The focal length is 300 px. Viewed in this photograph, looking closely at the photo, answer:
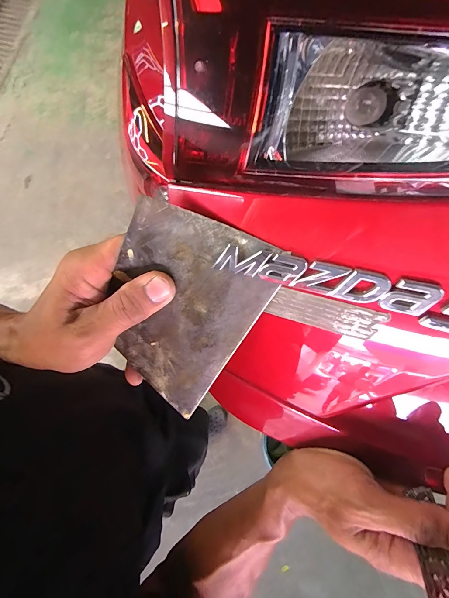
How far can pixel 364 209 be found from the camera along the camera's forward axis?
149mm

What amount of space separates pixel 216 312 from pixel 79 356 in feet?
0.302

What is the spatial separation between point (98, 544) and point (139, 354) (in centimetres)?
37.9

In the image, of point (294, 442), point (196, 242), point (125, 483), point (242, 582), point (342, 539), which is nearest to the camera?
point (196, 242)

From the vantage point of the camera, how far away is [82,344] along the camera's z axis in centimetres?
18.5

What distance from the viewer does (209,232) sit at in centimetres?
18.1

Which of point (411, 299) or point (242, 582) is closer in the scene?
point (411, 299)

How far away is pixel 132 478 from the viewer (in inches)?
18.24

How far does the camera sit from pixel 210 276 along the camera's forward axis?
7.60 inches

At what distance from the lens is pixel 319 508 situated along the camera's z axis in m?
0.224

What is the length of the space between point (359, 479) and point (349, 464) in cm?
1.2

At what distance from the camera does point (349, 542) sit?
0.687ft

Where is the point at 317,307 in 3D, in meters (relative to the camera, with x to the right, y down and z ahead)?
(0.055, 0.005, 0.179)

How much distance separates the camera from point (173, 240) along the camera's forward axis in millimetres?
187

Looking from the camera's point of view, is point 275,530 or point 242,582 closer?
point 275,530

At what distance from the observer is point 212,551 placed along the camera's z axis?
303 millimetres

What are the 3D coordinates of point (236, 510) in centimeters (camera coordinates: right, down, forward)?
(1.2, 21.4, 30.5)

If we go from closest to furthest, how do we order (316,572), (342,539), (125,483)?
(342,539) → (125,483) → (316,572)

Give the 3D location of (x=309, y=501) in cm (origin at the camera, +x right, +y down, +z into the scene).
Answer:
(6.5, 15.5, 23.2)

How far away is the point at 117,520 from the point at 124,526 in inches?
0.52

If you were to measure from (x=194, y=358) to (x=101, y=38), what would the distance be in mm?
2477

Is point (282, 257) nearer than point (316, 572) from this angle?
Yes

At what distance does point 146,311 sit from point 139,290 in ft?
0.049
